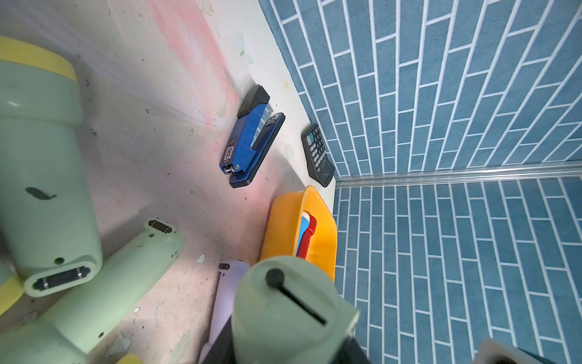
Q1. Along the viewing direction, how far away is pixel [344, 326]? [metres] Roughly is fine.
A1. 0.06 m

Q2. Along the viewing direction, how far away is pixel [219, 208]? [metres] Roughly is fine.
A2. 0.26 m

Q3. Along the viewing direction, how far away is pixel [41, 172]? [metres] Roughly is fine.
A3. 0.11 m

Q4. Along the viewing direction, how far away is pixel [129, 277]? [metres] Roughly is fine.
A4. 0.14 m

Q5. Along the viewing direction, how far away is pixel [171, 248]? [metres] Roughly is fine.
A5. 0.17 m

